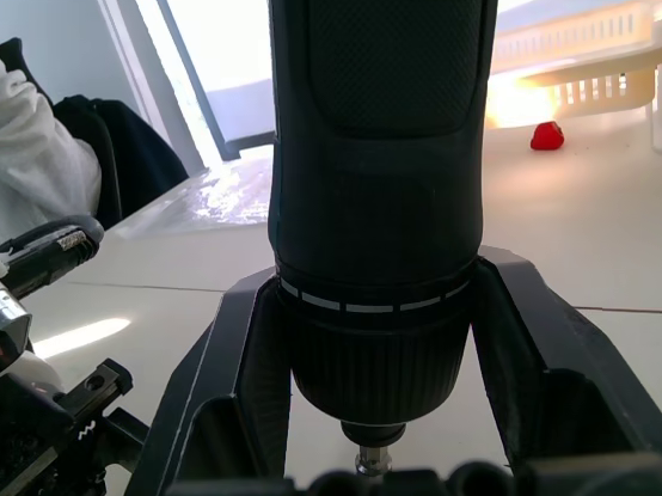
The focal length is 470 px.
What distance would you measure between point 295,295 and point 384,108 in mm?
34

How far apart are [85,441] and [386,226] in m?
0.136

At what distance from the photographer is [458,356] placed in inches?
3.56

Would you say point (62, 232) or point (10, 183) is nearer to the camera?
point (62, 232)

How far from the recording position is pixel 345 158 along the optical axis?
6.9 cm

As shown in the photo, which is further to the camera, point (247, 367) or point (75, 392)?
point (75, 392)

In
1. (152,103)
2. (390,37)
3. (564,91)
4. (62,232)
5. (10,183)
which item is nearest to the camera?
(390,37)

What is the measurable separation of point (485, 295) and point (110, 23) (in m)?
1.149

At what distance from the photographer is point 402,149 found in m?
0.068

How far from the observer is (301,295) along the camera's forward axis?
0.080 m

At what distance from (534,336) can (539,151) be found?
49.4 cm

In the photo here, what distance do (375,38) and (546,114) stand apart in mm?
441

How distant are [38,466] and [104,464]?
31mm

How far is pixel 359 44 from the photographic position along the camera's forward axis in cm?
6.3

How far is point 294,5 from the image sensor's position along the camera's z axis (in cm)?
6.3

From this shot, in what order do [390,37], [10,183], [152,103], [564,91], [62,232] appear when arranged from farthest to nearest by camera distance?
[152,103]
[10,183]
[564,91]
[62,232]
[390,37]

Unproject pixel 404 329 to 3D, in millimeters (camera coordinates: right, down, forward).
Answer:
(12, 14, 77)

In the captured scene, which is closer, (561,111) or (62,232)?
(62,232)

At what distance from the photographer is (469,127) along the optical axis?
0.232ft

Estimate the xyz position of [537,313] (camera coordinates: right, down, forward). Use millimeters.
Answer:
(30, 10, 68)

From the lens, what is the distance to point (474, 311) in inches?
3.40

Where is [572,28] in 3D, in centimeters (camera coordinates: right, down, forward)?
(28.7, -26.1, 54.4)

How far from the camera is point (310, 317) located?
80 millimetres
